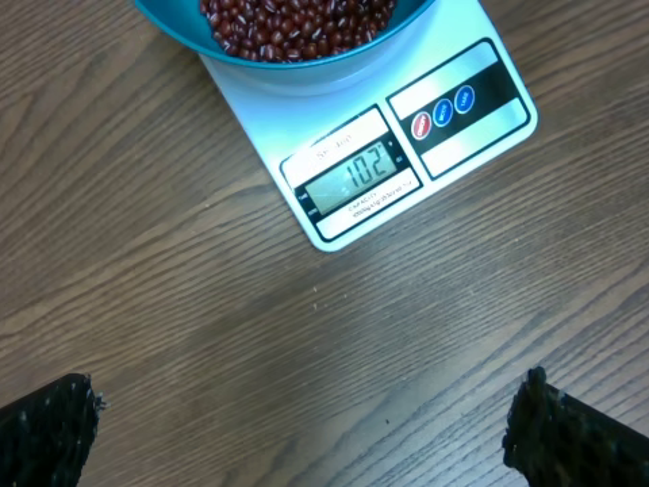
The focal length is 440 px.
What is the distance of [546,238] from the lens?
27.5 centimetres

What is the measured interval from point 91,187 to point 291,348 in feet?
0.55

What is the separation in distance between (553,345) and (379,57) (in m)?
0.20

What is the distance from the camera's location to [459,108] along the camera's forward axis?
0.26m

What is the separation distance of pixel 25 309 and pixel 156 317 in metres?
0.09

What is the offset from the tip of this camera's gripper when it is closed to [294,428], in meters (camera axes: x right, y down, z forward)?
(-0.016, 0.086, 0.189)

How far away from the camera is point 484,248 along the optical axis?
27.6cm

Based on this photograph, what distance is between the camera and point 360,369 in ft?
0.92

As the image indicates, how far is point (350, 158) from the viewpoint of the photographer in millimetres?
259

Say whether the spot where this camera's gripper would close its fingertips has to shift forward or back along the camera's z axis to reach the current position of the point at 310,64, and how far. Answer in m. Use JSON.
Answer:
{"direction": "forward", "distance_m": 0.092}

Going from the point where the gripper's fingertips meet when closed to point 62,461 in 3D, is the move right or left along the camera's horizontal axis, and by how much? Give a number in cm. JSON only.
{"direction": "left", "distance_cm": 4.6}

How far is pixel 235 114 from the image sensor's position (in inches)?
10.12

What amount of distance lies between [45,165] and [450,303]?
0.28 meters

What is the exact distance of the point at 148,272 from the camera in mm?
284

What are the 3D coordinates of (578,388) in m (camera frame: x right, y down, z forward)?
(0.158, 0.091, 0.277)

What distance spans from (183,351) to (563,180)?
26.3 centimetres

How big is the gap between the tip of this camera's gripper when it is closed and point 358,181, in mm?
181

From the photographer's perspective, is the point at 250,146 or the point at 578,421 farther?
the point at 250,146

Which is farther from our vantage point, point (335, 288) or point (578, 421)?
point (335, 288)

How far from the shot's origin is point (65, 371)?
0.29 meters

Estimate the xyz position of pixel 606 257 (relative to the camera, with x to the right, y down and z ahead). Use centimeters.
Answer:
(17.3, 0.9, 27.4)

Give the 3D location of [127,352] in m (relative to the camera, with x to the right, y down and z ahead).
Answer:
(-0.131, 0.072, 0.286)

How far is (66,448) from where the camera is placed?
83mm

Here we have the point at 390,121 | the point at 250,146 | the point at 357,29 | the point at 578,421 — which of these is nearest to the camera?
the point at 578,421

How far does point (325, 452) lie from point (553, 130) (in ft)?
0.82

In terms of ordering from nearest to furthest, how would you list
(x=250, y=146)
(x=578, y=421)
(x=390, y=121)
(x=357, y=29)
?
(x=578, y=421) < (x=357, y=29) < (x=390, y=121) < (x=250, y=146)

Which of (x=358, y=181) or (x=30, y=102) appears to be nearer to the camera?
(x=358, y=181)
